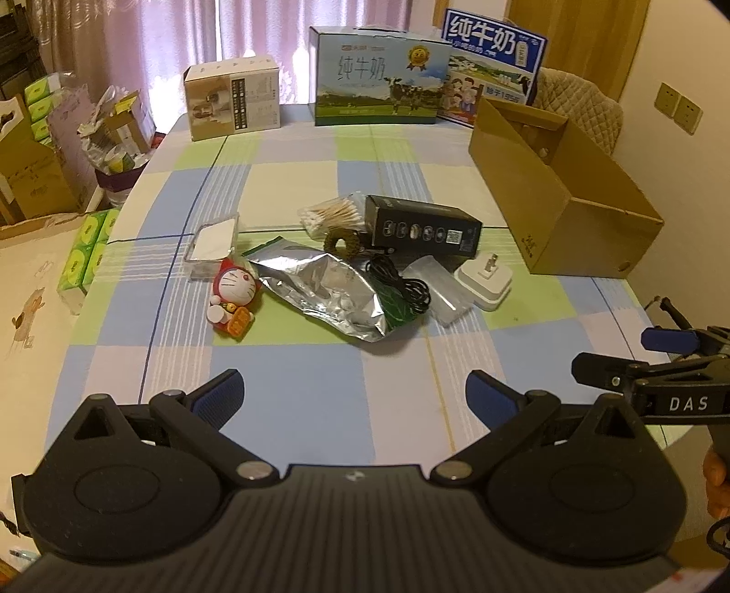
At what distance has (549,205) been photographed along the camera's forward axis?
1.213 feet

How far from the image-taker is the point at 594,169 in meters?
0.494

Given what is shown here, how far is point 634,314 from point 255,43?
1.649 m

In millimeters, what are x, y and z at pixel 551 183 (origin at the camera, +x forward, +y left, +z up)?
(358, -243, 134)

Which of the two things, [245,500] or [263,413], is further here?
[263,413]

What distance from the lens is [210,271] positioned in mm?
363

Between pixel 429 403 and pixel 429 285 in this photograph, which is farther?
pixel 429 285

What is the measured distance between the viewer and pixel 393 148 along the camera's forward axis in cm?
60.5

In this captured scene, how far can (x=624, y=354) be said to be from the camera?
34.7cm

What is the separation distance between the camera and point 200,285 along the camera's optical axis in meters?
0.368

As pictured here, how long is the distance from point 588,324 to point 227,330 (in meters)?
0.440

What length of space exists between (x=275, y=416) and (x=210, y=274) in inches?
7.18

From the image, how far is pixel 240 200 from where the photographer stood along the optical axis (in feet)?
1.548

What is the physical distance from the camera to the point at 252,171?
0.520 metres

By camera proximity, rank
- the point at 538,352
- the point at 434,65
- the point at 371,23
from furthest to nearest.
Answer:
the point at 371,23 → the point at 434,65 → the point at 538,352

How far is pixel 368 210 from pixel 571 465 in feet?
1.170

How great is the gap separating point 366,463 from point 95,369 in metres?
0.297

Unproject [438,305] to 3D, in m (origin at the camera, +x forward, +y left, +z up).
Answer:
(0.358, -0.089, -0.016)

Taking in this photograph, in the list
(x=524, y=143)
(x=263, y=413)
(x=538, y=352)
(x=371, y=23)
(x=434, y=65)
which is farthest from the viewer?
(x=371, y=23)

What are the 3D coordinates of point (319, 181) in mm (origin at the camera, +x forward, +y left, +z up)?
(514, 56, 171)

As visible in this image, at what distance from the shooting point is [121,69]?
106.1 centimetres

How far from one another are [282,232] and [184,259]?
13.6 centimetres

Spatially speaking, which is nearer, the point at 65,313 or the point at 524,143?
the point at 524,143
